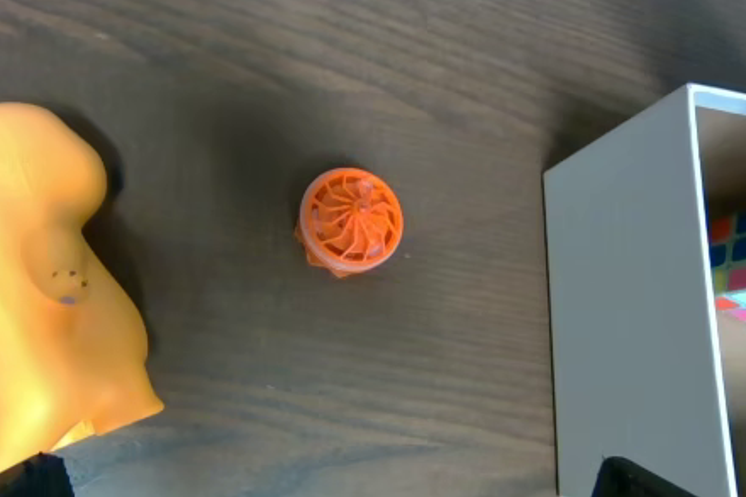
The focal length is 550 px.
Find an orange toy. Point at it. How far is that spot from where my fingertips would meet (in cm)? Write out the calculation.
Where the fingertips would meet: at (317, 486), depth ≈ 9.5 cm
Orange toy: at (350, 211), depth ≈ 26.5 cm
Ahead = object depth − fingertip depth = 26.5 − 9.5 = 17.0 cm
Right of the fingertips ≈ 1.4 cm
Down from the fingertips ≈ -7.2 cm
Total distance = √(ahead² + right² + down²) = √(17.0² + 1.4² + (-7.2)²) = 18.5 cm
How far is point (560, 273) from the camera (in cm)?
30.8
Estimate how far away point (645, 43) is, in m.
0.374
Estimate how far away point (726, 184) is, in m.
0.319
